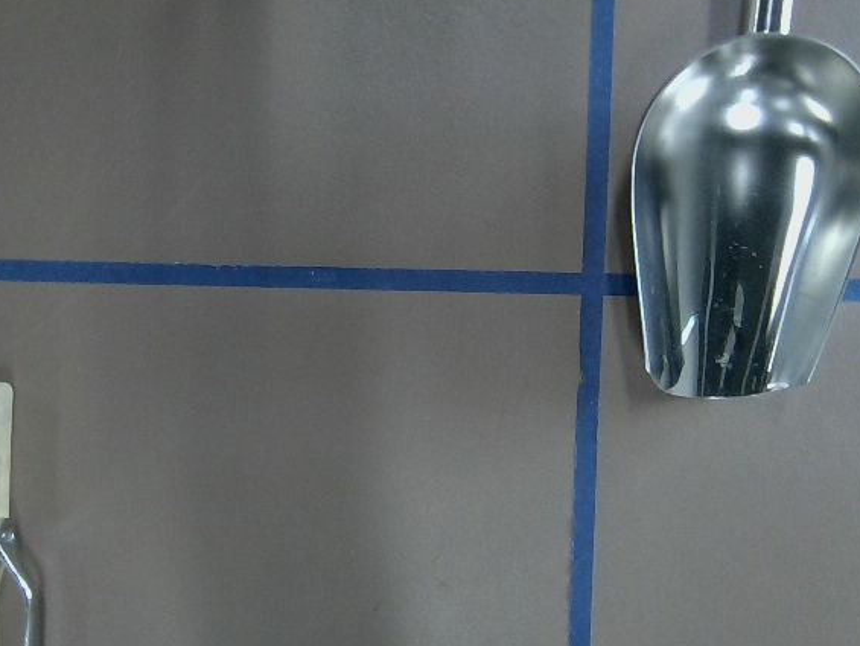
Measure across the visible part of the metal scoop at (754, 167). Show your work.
Real size ~ 14.6 cm
Opposite edges: (693, 394), (790, 36)
Size in the image = sqrt((790 - 693)**2 + (394 - 36)**2) = 371 px
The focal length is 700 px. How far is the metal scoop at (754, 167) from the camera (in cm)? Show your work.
Depth = focal length * real size / size in the image = 700 * 14.6 / 371 = 27.5 cm
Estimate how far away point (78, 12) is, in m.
0.317
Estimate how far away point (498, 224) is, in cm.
31.5
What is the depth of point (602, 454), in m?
0.317
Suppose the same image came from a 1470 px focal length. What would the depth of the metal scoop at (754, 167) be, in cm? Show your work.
Depth = focal length * real size / size in the image = 1470 * 14.6 / 371 = 57.8 cm
